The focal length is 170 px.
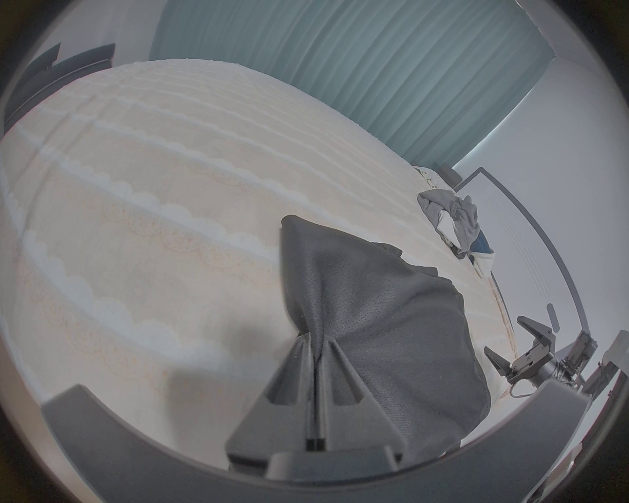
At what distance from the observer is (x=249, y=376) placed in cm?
7.4

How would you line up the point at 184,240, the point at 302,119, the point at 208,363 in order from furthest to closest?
the point at 302,119 → the point at 184,240 → the point at 208,363

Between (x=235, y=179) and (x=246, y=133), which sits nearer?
(x=235, y=179)

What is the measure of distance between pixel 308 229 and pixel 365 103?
5.119 ft

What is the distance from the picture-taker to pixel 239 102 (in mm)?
258

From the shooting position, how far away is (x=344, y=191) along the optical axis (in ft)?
0.774

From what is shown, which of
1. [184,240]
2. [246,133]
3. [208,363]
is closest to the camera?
[208,363]

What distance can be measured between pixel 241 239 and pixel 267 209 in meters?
0.041

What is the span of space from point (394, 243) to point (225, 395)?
9.69 inches

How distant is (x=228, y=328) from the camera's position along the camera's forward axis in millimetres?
82

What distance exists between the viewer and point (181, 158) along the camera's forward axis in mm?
123

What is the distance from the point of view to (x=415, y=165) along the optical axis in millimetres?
1420

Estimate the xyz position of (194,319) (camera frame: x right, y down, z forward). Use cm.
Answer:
(-6.3, 3.6, 7.5)

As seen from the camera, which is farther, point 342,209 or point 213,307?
point 342,209

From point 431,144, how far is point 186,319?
193.7 centimetres

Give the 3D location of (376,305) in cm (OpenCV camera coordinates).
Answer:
(5.3, 4.5, 13.6)

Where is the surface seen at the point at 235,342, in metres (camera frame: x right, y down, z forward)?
(-0.042, 0.049, 0.080)

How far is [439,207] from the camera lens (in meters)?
0.444

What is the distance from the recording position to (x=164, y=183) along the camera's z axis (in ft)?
0.337

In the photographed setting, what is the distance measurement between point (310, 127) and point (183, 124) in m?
0.286

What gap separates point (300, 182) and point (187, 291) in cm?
16.0

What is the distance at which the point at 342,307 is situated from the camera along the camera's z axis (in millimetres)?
118

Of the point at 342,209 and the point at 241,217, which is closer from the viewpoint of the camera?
the point at 241,217
